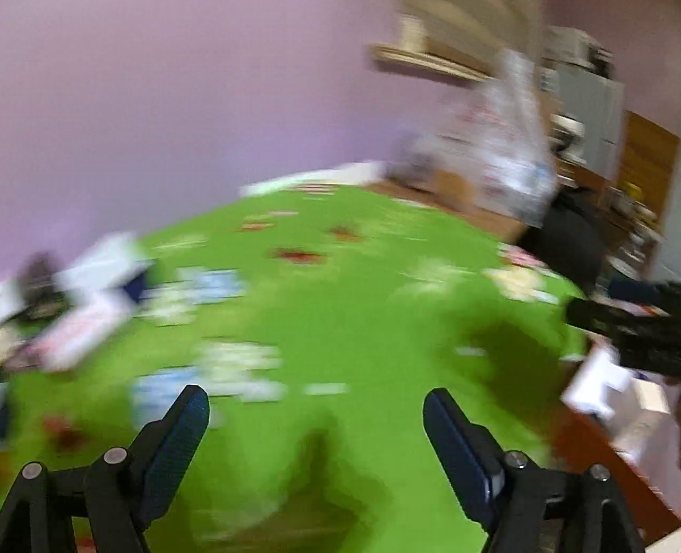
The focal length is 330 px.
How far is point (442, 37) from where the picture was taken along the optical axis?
695 mm

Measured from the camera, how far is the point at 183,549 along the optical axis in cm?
10.5

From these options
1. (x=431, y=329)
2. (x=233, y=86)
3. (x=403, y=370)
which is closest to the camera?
(x=403, y=370)

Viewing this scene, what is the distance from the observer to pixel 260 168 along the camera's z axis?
46.7cm

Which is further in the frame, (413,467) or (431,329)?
(431,329)

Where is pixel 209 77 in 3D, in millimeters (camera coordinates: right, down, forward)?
(-162, -264, 344)

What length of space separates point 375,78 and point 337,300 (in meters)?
0.50

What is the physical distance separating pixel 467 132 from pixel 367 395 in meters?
0.56

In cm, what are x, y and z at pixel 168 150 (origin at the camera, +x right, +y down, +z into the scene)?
(-21.3, -16.4, 35.2)

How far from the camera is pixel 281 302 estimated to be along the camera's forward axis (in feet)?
0.89

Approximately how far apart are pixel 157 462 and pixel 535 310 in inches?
12.43

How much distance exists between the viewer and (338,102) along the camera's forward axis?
1.696ft

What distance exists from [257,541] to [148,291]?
0.24 meters

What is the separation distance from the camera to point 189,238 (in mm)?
364

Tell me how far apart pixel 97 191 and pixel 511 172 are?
67.7cm

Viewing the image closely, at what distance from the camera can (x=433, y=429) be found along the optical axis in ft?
0.31

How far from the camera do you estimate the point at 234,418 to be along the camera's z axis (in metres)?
0.18

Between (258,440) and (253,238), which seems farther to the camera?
(253,238)

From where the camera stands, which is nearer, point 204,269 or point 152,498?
point 152,498

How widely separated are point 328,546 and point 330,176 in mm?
559

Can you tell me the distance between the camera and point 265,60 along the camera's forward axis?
1.266 ft

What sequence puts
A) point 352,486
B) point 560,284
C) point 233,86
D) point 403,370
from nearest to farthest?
point 352,486 < point 403,370 < point 560,284 < point 233,86

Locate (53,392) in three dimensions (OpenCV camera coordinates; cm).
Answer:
(-22.1, 8.6, 16.7)
